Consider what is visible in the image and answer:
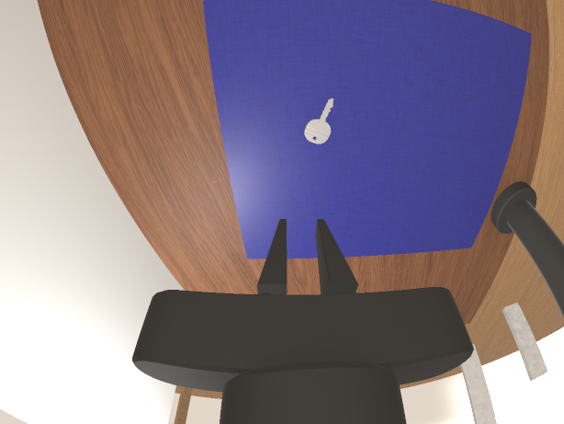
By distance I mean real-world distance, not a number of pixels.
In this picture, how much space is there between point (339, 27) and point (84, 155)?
57.4cm

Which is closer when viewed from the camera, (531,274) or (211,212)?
(211,212)

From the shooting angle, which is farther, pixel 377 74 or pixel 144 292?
pixel 144 292

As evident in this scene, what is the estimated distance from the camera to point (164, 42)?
0.702ft

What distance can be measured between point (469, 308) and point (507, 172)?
14.82 inches

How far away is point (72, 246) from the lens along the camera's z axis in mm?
415

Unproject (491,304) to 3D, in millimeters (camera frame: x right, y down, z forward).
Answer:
(1907, 849, 1763)

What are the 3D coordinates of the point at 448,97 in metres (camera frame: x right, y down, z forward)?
(0.184, -0.126, 0.232)

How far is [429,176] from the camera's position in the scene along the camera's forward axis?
0.962ft

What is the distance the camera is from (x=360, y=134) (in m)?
0.269

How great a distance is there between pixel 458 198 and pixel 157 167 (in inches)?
15.93

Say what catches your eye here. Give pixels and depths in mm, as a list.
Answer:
- key [319, 126]: 264 mm

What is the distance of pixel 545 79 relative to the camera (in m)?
0.188

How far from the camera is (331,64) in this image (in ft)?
0.743

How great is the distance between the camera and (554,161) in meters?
0.918

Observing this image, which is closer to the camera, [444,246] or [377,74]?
[377,74]

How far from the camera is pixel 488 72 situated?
0.204m

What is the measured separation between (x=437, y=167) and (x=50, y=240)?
64.6 cm
